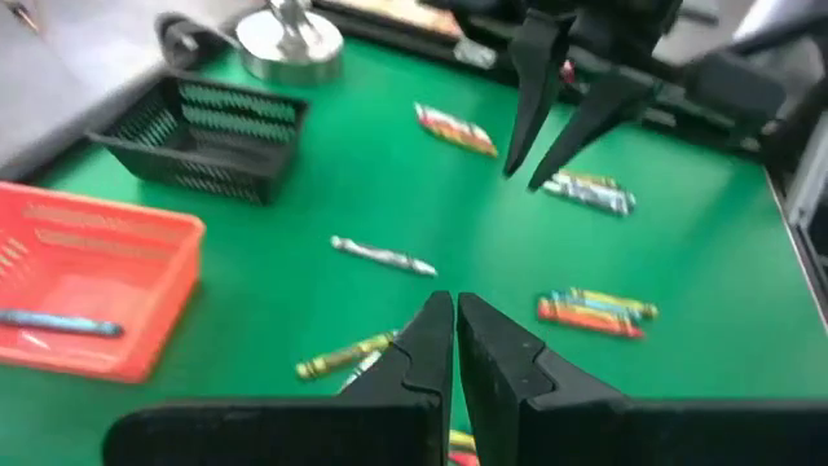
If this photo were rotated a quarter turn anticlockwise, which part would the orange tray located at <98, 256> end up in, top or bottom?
Bottom.

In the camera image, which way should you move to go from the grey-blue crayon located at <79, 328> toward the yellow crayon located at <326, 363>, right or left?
Right.

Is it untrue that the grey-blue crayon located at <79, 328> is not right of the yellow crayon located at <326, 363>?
No.

